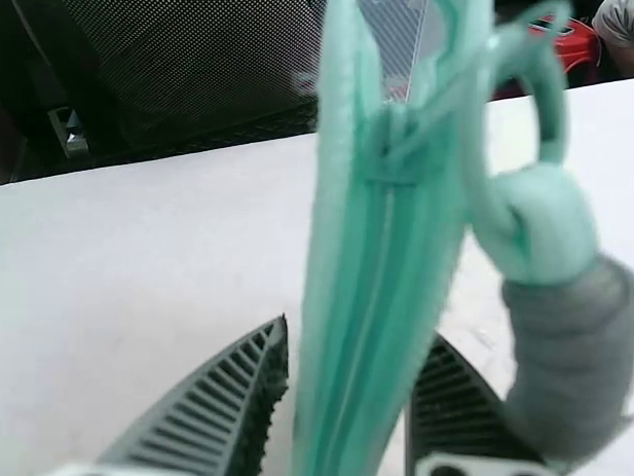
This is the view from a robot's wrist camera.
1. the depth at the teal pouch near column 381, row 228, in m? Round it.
The depth is 0.08 m.
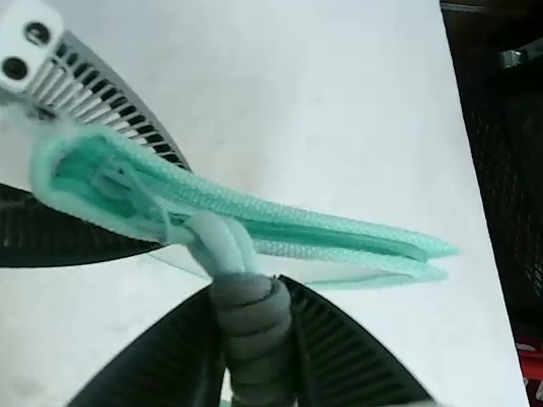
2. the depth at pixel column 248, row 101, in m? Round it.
The depth is 0.36 m.
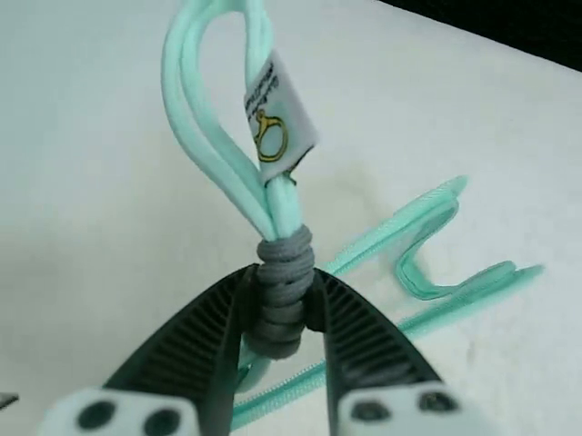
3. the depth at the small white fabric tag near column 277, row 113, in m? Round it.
The depth is 0.11 m.
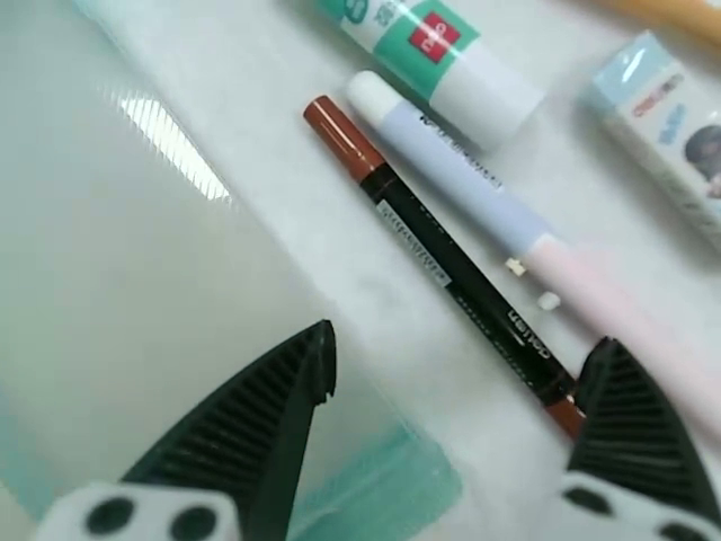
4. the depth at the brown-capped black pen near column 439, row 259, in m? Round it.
The depth is 0.14 m.
